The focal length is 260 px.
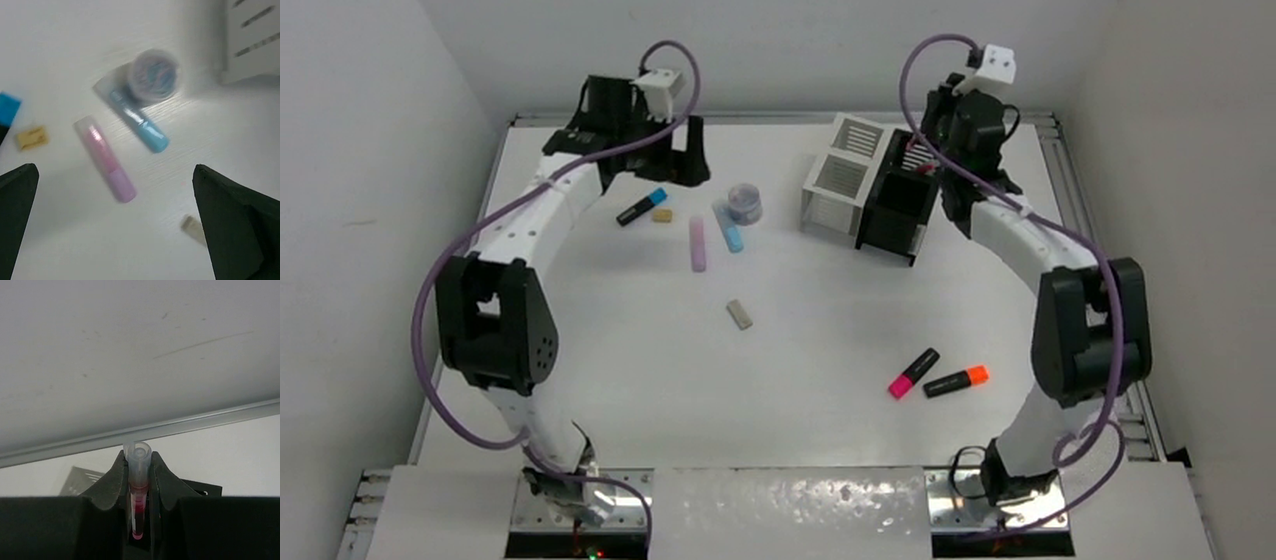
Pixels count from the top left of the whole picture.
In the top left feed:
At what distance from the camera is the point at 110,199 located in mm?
330

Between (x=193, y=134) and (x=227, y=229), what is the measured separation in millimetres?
257

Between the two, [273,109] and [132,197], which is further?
[273,109]

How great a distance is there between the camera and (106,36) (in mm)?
323

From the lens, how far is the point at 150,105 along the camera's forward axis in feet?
1.114

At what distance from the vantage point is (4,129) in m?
0.286

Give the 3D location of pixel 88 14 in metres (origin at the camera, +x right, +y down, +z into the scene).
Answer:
(-0.063, -0.155, 0.317)

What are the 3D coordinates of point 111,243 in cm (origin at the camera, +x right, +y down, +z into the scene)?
(-3.7, 13.3, 33.1)

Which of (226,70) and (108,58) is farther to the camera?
(226,70)

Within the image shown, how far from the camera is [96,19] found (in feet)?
1.047

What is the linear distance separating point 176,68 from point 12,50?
7.57 inches

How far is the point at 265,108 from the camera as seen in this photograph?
381 millimetres

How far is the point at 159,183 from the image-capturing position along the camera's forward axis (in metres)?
0.345

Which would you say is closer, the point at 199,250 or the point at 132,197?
the point at 132,197

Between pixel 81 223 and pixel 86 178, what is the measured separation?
57mm

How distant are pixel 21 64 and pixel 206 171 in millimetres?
264

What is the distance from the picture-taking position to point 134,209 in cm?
33.8
